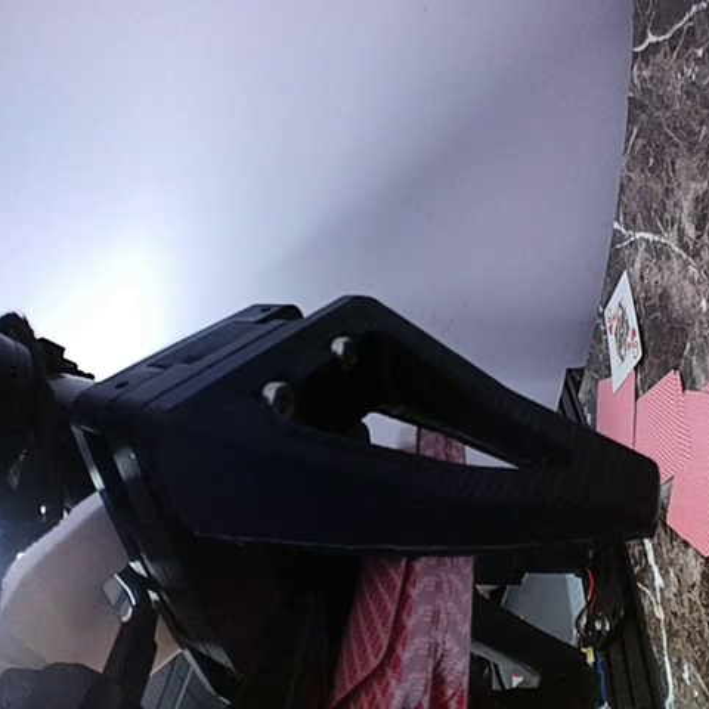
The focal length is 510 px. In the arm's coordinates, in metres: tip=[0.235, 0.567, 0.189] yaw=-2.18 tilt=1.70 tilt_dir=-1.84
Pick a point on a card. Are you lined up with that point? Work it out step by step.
Card: pixel (621, 324)
Where the gripper would land if it went straight down: (365, 612)
Gap right in the image ≈ 0.297 m
Gap up in the image ≈ 0.160 m
Image right, in the arm's axes = (cos(yaw), sin(yaw)) = (cos(-2.18), sin(-2.18)) = (-0.572, -0.820)
Image up, in the arm's axes = (-sin(yaw), cos(yaw)) = (0.820, -0.572)
Move = gap right * image right + gap up * image up = 0.297 * (-0.572, -0.820) + 0.160 * (0.820, -0.572) = (-0.039, -0.335) m
New position = tip + move = (0.235, 0.567) + (-0.039, -0.335) = (0.196, 0.232) m
Distance to move = sqrt((-0.039)^2 + (-0.335)^2) = 0.337 m
Lined up (within 0.02 m)? 0.337 >= 0.02, so no
